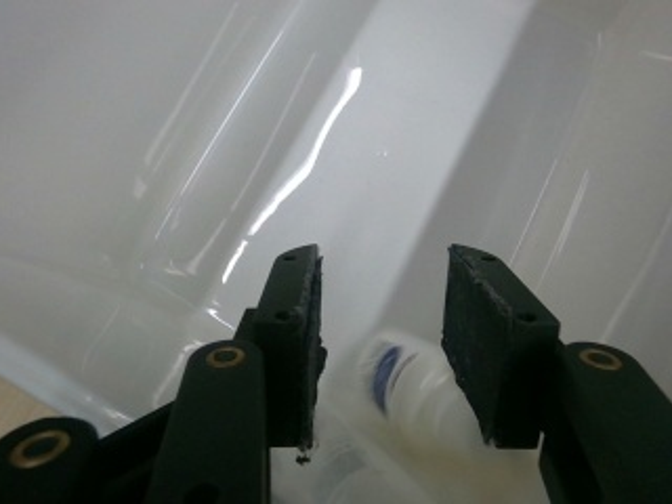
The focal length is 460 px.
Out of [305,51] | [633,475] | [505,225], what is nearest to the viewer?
[633,475]

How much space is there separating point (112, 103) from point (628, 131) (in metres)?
0.248

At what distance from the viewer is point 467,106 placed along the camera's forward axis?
217mm

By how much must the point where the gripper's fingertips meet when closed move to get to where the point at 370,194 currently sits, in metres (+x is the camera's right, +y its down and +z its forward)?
(0.004, -0.034, 0.098)

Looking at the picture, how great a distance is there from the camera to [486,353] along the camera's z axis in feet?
0.274

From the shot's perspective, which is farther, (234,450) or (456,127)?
(456,127)

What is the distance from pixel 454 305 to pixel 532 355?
0.100 feet

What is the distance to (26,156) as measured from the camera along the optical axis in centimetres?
22.6

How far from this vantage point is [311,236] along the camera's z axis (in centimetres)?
20.9

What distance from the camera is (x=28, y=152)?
22.6 centimetres

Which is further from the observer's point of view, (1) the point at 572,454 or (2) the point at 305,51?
(2) the point at 305,51

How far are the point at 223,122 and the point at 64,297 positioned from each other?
0.110 metres

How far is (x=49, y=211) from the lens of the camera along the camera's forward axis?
8.64 inches

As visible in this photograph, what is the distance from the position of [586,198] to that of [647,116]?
2.08 inches

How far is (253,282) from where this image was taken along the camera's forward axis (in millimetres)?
206

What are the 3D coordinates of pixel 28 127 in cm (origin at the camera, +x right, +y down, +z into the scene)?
(-15.3, -6.2, 22.8)

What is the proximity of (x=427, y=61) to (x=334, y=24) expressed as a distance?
0.051 metres

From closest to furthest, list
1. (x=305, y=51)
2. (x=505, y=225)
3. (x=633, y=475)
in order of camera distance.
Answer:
(x=633, y=475) < (x=505, y=225) < (x=305, y=51)

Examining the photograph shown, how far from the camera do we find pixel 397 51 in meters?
0.225

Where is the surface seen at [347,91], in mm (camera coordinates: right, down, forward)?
(6, -78, 222)

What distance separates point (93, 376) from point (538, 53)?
10.15 inches

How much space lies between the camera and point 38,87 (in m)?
0.231

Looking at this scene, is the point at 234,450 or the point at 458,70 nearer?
the point at 234,450

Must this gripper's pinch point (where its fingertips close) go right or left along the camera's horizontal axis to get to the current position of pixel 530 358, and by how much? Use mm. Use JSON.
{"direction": "right", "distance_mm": 20}

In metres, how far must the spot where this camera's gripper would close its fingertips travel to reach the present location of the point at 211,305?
0.115

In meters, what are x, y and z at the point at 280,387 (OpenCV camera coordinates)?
(-0.009, 0.023, 0.077)

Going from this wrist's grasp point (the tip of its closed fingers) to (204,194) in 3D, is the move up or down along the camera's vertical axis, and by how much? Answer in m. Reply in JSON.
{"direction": "up", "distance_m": 0.035}
